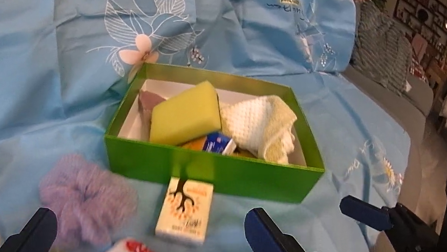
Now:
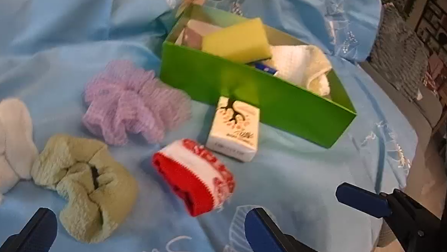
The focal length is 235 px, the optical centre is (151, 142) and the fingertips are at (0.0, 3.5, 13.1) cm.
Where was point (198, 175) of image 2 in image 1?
out of view
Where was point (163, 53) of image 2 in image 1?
[107, 145]
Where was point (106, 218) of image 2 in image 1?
out of view
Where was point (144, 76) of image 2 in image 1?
[91, 172]
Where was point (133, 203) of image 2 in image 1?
out of view
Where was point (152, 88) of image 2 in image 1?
[97, 186]
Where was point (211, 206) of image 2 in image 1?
out of view
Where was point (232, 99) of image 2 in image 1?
[183, 180]
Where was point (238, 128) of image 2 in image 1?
[185, 217]
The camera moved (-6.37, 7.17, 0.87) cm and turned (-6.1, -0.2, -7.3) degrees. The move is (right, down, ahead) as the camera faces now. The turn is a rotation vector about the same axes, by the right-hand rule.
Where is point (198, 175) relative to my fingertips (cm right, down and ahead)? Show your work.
Match in image 1: out of view, so can't triangulate
Estimated depth ≈ 18.6 cm
Right of the camera = (x - centre x) × depth / focal length = (198 - 151) × 18.6 / 235 = 3.7 cm
Down from the camera = (y - centre y) × depth / focal length = (175 - 142) × 18.6 / 235 = 2.6 cm
From the fingertips = (right, down, depth) - fingertips = (3.7, 2.6, 18.6) - (0.0, 3.5, 13.1) = (3.7, -0.9, 5.5) cm
Would closing now pinch that exact spot? no
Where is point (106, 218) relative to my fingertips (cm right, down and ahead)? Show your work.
Match in image 1: out of view, so can't triangulate
Estimated depth ≈ 16.9 cm
Right of the camera ≈ -3.4 cm
Down from the camera ≈ 5.8 cm
From the fingertips = (right, down, depth) - fingertips = (-3.4, 5.8, 16.9) - (0.0, 3.5, 13.1) = (-3.4, 2.3, 3.8) cm
Would closing now pinch that exact spot? no
